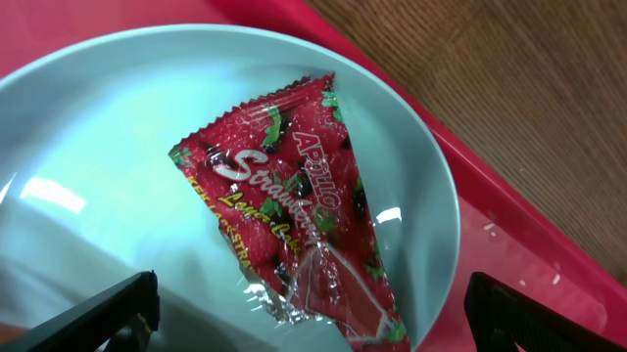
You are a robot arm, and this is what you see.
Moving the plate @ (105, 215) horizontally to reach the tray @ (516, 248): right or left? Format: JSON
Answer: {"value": "right"}
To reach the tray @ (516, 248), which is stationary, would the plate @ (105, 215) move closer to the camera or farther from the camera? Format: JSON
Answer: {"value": "farther"}
